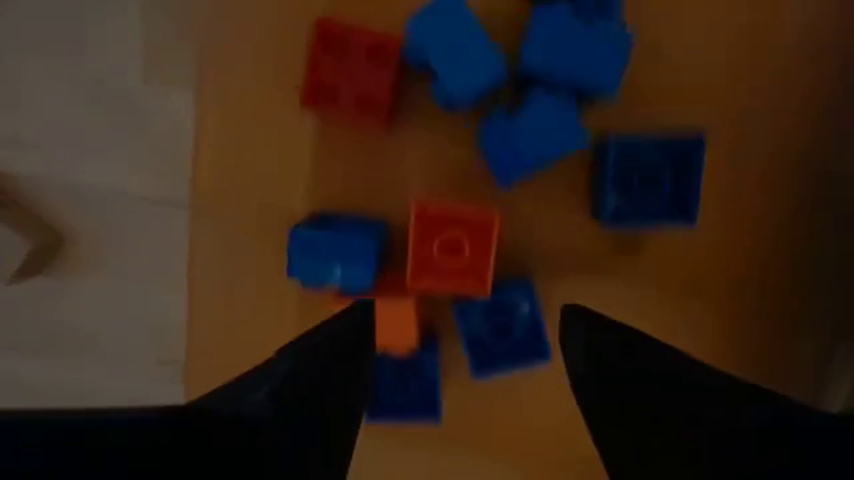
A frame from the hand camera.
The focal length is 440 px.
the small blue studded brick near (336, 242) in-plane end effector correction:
left by 4.3 cm / up by 0.2 cm
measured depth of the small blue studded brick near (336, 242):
15.2 cm
